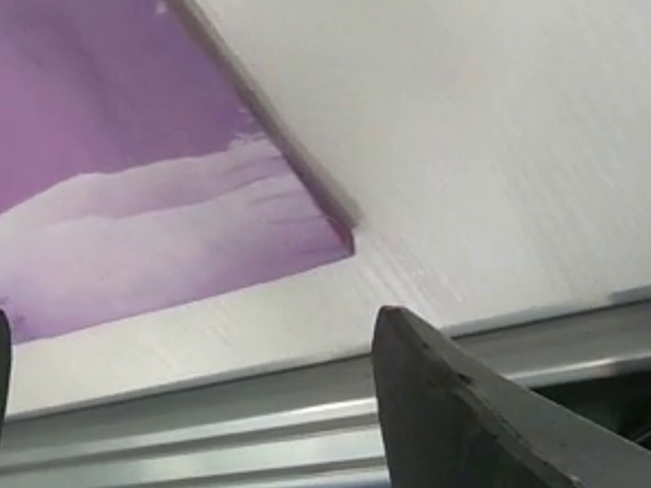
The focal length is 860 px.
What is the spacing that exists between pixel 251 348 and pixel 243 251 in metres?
0.060

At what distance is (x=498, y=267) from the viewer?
0.915 feet

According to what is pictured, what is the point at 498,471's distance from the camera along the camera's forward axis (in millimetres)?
91

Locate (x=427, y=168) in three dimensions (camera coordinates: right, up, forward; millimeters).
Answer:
(29, 22, 253)

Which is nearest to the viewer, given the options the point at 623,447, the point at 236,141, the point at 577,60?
the point at 623,447

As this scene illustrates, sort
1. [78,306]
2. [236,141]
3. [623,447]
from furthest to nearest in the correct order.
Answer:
[78,306] → [236,141] → [623,447]

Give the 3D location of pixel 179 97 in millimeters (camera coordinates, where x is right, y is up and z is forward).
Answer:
(-42, 42, 244)

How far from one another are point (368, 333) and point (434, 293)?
3.5 centimetres

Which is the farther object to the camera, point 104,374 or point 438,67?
point 104,374

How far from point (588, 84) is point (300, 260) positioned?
0.350ft

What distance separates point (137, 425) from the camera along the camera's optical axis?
0.401 m

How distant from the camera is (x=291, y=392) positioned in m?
0.356

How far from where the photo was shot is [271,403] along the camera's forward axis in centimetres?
36.4

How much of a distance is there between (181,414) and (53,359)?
0.204 feet

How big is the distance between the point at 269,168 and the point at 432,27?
0.068 meters

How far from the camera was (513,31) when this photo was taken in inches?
8.48

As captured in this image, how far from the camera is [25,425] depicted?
1.406ft

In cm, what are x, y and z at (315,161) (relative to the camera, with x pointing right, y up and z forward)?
(-0.3, 2.4, 25.6)

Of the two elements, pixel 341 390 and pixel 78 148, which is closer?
pixel 78 148

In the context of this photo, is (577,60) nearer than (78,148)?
Yes

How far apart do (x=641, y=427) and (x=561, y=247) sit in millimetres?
72

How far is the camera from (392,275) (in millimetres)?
290

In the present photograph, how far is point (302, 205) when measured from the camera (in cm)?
26.7
